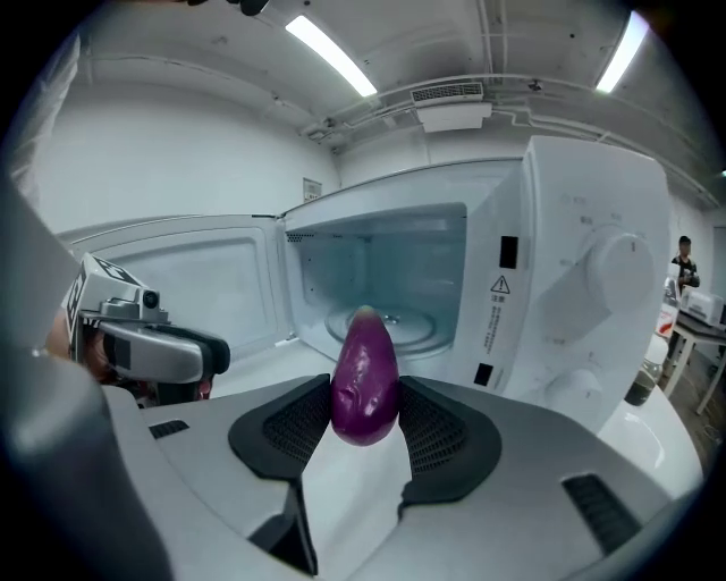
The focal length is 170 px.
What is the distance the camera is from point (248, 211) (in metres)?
1.84

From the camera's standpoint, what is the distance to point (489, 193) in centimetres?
9.7

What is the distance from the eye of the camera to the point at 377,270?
1.601ft

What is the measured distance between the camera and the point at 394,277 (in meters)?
0.46

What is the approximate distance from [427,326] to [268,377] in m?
0.29

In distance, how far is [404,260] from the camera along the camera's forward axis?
1.433 ft

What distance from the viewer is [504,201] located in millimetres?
92

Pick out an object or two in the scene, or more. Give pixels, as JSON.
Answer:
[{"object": "white microwave", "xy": [545, 272]}, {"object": "microwave door", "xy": [182, 283]}, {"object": "glass turntable", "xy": [391, 328]}, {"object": "purple eggplant", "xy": [363, 380]}]

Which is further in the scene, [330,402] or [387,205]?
[387,205]

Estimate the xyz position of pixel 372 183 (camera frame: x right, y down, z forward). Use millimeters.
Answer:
(8, -108, 154)

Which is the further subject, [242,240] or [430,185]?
[242,240]

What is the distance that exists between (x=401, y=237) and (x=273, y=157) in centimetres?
271.1

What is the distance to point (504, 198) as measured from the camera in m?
0.09

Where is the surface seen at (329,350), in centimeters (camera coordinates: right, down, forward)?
(-5.7, 9.5, 26.8)

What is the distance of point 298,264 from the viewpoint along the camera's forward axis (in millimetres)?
313

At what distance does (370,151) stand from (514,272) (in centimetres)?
363.1

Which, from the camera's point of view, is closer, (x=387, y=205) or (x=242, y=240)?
(x=387, y=205)

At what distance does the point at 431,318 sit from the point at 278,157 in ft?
9.68
